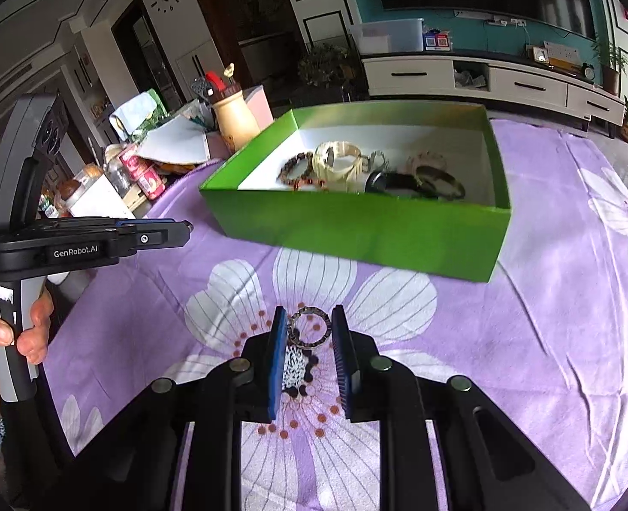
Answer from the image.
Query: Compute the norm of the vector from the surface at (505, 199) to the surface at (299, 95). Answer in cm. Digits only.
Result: 179.2
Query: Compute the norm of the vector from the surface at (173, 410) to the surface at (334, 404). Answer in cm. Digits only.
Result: 12.1
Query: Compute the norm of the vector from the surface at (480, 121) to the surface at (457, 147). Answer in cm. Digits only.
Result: 4.9
